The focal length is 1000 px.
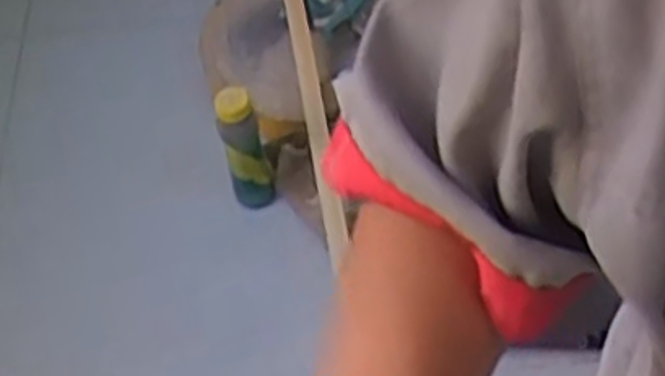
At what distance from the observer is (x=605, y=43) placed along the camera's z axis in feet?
0.97

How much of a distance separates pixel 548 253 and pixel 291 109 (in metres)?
1.52

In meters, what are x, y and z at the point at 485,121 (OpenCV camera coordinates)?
(0.056, -0.024, 0.365)

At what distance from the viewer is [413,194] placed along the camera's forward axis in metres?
0.38

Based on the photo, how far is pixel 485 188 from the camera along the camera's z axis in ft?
1.24

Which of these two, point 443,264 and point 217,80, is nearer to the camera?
point 443,264

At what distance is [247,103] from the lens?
5.402 ft

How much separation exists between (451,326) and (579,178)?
0.08 meters

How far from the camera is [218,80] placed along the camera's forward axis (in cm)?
191.7

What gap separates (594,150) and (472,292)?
0.277ft

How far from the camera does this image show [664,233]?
0.33 m

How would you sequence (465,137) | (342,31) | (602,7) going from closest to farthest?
1. (602,7)
2. (465,137)
3. (342,31)

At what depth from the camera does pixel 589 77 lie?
0.31m

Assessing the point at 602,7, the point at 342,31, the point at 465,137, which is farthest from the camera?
the point at 342,31

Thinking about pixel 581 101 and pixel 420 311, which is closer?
pixel 581 101

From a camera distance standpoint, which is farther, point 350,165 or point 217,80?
point 217,80

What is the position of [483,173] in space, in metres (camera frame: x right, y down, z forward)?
(0.057, -0.005, 0.376)

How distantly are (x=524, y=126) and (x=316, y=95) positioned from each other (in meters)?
1.44

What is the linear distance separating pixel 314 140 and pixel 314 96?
7.7 centimetres

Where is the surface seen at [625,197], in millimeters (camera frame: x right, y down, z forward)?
(95, 3, 325)

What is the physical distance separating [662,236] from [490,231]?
6.0cm

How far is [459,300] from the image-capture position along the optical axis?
15.06 inches

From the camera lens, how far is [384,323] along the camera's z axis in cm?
37.1
